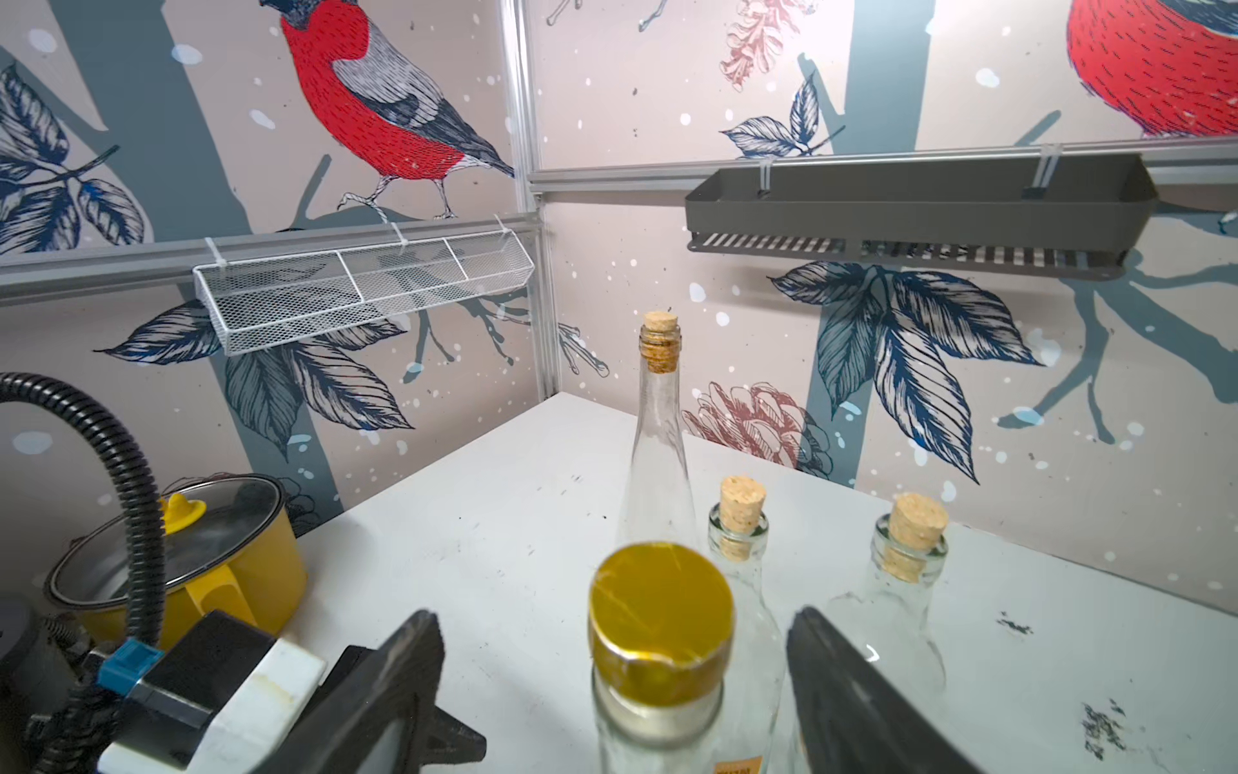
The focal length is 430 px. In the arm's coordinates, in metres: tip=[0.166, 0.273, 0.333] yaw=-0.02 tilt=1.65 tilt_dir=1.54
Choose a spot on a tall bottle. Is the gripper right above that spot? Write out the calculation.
Tall bottle: at (655, 514)
Going straight down, the gripper lands: below the picture
Error right in the picture ≈ 0.023 m
Error up in the picture ≈ 0.197 m
Picture right, in the arm's axes = (cos(yaw), sin(yaw)) = (cos(-0.02), sin(-0.02)) = (1.000, -0.020)
Picture up, in the arm's axes = (-sin(yaw), cos(yaw)) = (0.020, 1.000)
Move = error right × picture right + error up × picture up = 0.023 × (1.000, -0.020) + 0.197 × (0.020, 1.000) = (0.027, 0.197) m
New position = tip + move = (0.166, 0.273) + (0.027, 0.197) = (0.193, 0.470) m
Length of the move = √(0.027² + 0.197²) = 0.199 m
Lined up (within 0.02 m)? 0.199 ≥ 0.02, so no
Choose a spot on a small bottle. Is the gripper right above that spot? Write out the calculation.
Small bottle: at (737, 520)
Going straight down, the gripper lands: below the picture
Error right in the picture ≈ 0.057 m
Error up in the picture ≈ 0.107 m
Picture right, in the arm's axes = (cos(yaw), sin(yaw)) = (cos(-0.02), sin(-0.02)) = (1.000, -0.020)
Picture up, in the arm's axes = (-sin(yaw), cos(yaw)) = (0.020, 1.000)
Move = error right × picture right + error up × picture up = 0.057 × (1.000, -0.020) + 0.107 × (0.020, 1.000) = (0.059, 0.106) m
New position = tip + move = (0.166, 0.273) + (0.059, 0.106) = (0.225, 0.379) m
Length of the move = √(0.059² + 0.106²) = 0.121 m
Lined up (within 0.02 m)? 0.121 ≥ 0.02, so no
